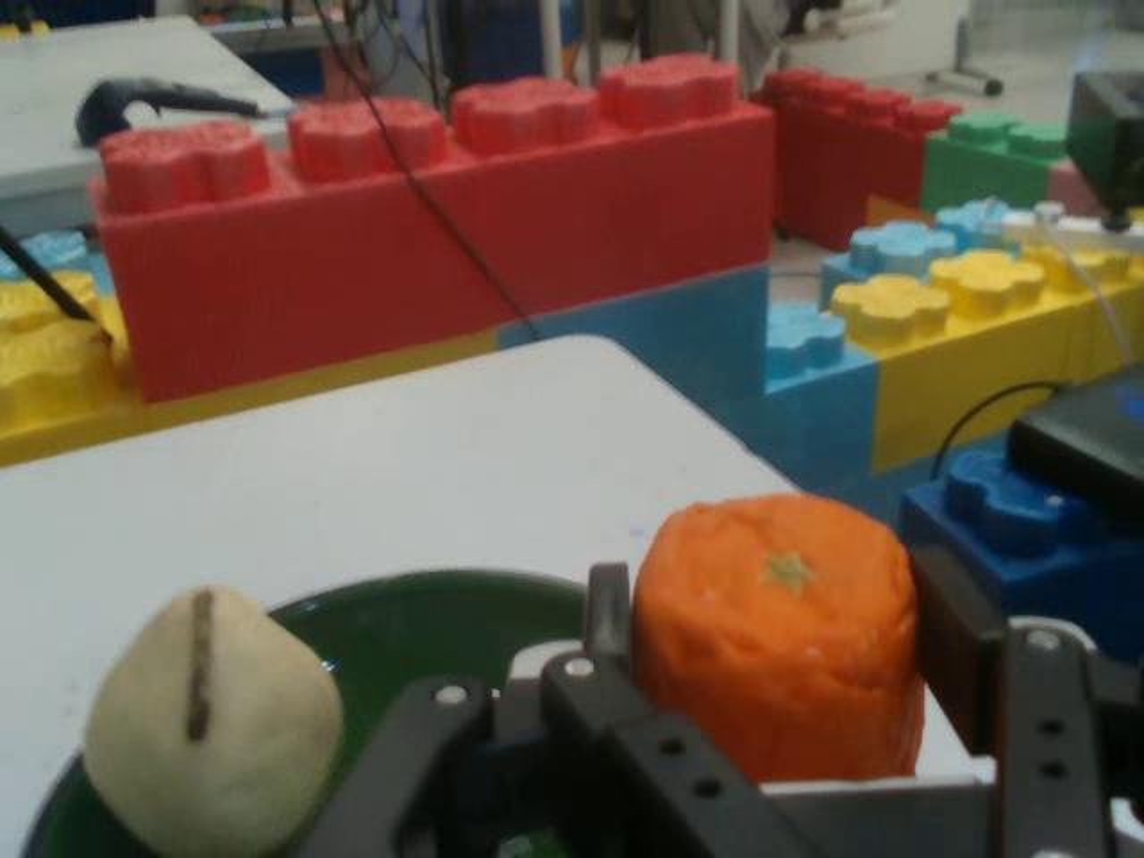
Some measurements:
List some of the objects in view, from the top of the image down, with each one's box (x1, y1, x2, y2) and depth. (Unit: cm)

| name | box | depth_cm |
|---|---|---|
| red toy brick | [91, 57, 774, 400] | 85.3 |
| red toy brick | [756, 70, 960, 250] | 233.3 |
| green toy brick | [922, 113, 1067, 213] | 194.6 |
| yellow toy brick | [865, 195, 935, 227] | 228.3 |
| blue toy brick | [935, 200, 1015, 254] | 149.1 |
| blue toy brick | [820, 222, 958, 307] | 142.3 |
| blue toy brick | [0, 231, 89, 281] | 110.8 |
| yellow toy brick | [831, 252, 1081, 472] | 129.4 |
| blue toy brick | [89, 252, 114, 295] | 114.1 |
| blue toy brick | [499, 265, 769, 409] | 109.0 |
| yellow toy brick | [0, 272, 100, 336] | 97.1 |
| yellow toy brick | [0, 297, 497, 467] | 85.1 |
| blue toy brick | [713, 302, 878, 490] | 120.9 |
| yellow toy brick | [0, 320, 122, 433] | 85.1 |
| blue toy brick | [903, 452, 1144, 661] | 88.0 |
| dark green plate | [25, 570, 585, 858] | 42.3 |
| beige toy pear | [82, 586, 343, 856] | 31.4 |

